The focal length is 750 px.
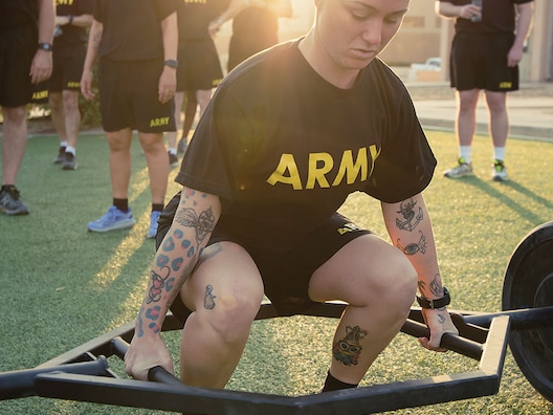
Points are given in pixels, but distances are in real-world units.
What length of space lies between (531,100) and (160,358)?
57.2 ft

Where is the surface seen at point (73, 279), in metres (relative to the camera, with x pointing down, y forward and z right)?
(0.36, 3.71, -1.01)

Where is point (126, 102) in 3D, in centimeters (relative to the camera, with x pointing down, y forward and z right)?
(-67, 475, -96)

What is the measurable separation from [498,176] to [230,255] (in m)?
4.98

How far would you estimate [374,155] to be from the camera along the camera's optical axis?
1.99m

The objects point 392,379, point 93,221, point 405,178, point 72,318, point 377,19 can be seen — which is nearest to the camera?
point 377,19

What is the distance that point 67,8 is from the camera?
7818 mm

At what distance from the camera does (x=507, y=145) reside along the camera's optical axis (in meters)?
8.90

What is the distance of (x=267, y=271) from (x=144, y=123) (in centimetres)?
288

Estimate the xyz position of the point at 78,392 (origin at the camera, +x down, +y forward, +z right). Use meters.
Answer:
(0.40, 1.61, -0.43)

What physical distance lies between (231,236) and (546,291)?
1044 millimetres

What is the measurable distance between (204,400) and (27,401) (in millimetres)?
1111

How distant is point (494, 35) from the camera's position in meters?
6.45

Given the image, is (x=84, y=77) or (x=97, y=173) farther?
(x=97, y=173)

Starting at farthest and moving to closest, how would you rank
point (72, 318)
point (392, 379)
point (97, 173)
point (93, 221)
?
point (97, 173)
point (93, 221)
point (72, 318)
point (392, 379)

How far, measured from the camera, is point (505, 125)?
6461 mm

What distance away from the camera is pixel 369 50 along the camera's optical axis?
174 centimetres

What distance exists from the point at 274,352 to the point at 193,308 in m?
0.94

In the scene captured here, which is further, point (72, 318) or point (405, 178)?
point (72, 318)

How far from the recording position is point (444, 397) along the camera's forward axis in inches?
65.4

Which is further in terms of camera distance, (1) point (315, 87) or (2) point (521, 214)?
(2) point (521, 214)

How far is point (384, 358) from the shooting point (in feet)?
9.01

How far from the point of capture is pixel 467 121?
6.63 meters
